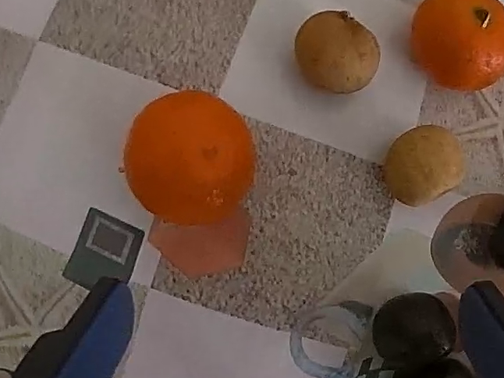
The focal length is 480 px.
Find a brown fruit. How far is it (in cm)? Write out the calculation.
Pixel: (337, 50)
Edges: (301, 25), (370, 81)
Size in the image = √((370 - 301)² + (81 - 25)²) = 89 px
Physical size ≈ 2.7 cm
Distance from the camera = focal length × physical size / size in the image = 480 × 2.7 / 89 = 14.6 cm
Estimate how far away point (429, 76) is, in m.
0.168
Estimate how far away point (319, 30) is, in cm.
14.1
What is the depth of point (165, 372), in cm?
13.7
